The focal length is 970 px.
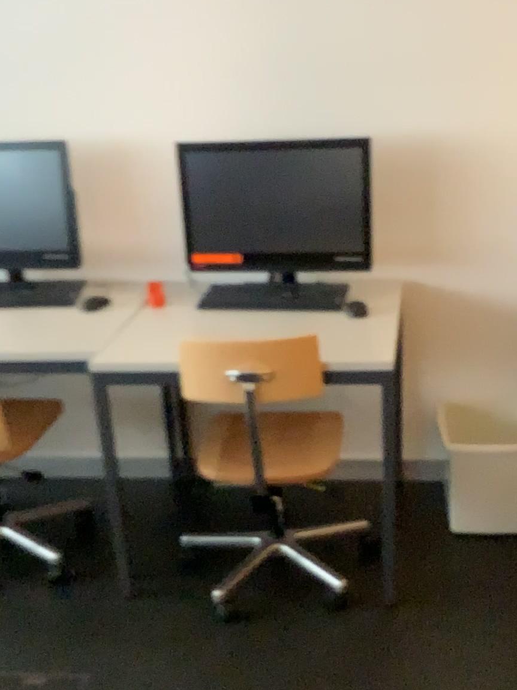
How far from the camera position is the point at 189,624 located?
8.67ft

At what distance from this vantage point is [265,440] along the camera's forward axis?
9.26ft

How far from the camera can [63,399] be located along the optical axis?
3.07 meters

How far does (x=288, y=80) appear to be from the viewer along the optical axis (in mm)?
3067

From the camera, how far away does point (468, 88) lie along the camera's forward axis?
2.98 metres

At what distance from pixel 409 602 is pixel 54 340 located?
4.10ft

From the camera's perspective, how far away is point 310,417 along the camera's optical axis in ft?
9.25

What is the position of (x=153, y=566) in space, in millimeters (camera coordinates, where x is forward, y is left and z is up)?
(2937, 321, -672)

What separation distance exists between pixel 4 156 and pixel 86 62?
1.29ft

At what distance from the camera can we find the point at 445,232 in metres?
3.13

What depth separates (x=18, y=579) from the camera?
292 centimetres

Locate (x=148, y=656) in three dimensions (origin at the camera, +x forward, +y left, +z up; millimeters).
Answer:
(2514, 288, -814)

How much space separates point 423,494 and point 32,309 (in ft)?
4.82

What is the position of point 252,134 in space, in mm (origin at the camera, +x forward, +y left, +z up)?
(3140, 19, 670)

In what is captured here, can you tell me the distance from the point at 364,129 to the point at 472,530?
1.30 meters

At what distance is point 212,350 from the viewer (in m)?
2.49
